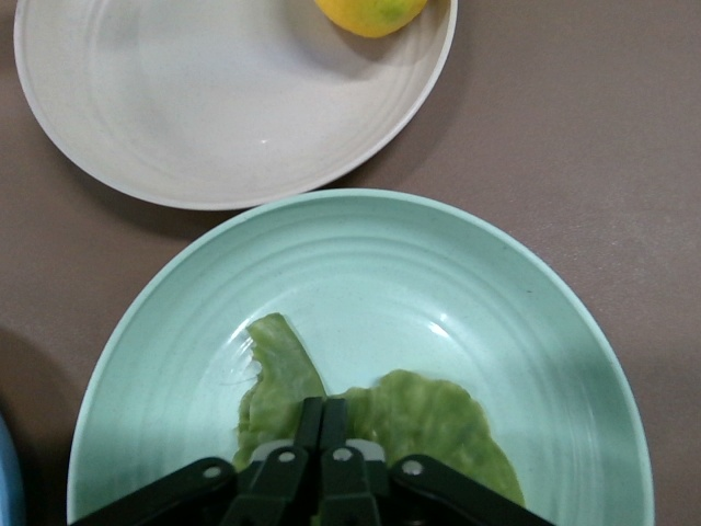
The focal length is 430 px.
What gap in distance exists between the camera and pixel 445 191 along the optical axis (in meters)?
0.189

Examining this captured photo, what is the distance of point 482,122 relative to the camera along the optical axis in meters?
0.195

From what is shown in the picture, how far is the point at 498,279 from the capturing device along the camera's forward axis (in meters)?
0.161

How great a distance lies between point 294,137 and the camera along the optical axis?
0.192m

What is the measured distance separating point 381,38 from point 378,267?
0.362 ft

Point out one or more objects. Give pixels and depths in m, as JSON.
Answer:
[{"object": "lettuce", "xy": [433, 422], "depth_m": 0.155}, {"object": "mint plate", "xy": [383, 274], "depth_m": 0.171}]

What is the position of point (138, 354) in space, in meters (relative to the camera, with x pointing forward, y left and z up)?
(0.156, 0.080, -0.033)

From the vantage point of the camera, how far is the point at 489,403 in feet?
0.526

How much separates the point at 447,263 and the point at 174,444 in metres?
0.125

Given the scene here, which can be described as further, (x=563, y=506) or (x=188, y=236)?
(x=188, y=236)

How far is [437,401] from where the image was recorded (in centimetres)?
15.8

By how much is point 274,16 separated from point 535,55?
12.8cm

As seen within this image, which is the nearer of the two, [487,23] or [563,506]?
[563,506]

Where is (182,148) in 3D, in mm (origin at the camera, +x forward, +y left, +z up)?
(192, 78, 53)

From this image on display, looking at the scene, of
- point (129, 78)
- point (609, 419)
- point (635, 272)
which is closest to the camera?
point (609, 419)

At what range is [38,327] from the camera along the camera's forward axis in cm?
18.5

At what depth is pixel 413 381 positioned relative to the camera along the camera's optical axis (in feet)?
0.528

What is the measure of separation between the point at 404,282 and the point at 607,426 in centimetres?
8.6
